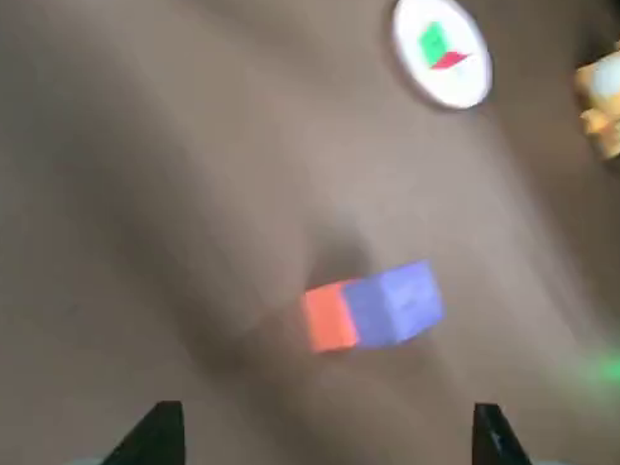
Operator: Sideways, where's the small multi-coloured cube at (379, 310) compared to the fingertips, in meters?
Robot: right: 0.022
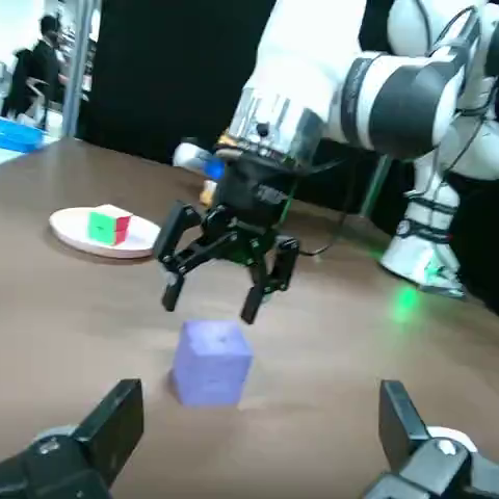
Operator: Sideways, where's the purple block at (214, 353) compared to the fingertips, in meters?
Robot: left: 0.062
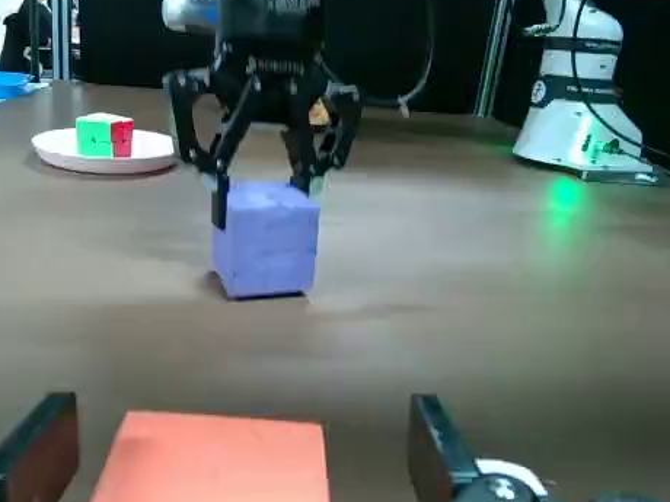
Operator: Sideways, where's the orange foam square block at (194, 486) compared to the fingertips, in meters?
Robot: left: 0.013
